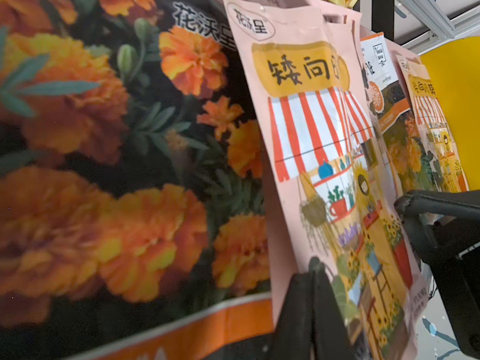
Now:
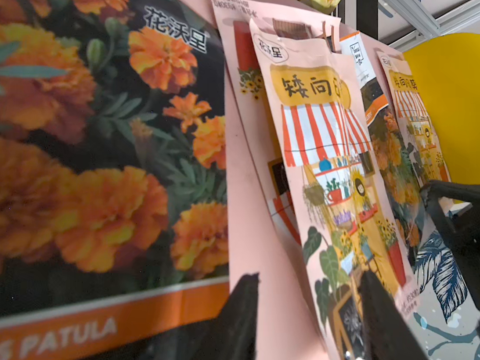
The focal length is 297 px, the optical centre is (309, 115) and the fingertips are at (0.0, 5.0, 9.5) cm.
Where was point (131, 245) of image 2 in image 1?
[175, 268]
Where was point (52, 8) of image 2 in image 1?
[78, 12]
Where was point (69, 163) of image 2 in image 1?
[108, 187]
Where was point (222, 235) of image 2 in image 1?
[262, 248]
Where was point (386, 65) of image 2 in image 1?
[405, 69]
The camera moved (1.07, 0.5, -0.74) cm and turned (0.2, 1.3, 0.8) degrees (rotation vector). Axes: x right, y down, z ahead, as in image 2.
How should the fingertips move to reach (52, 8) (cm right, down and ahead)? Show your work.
Same point in image 1: (78, 12)
Lens distortion: small
With the camera's turn undone = (78, 12) rotated by (-0.2, -1.3, -0.8) degrees = (66, 15)
Disparity in x = 66 − 52 = 14 px
Pixels from centre = 66 − 309 = -243 px
Depth = (focal length × move right − pixels from centre × move ahead) ÷ disparity = (297 × 1.07 − (-243) × (-0.74)) ÷ 14 = (317.79 − 179.82) ÷ 14 = 137.97 ÷ 14 = 9.9 cm
Right of the camera ≈ -8.6 cm
Down from the camera ≈ -3.4 cm
From the fingertips = (right, down, depth) − fingertips = (-8.6, -3.4, 9.9) − (0.0, 5.0, 9.5) = (-8.6, -8.4, 0.4) cm
Between the fingers? no
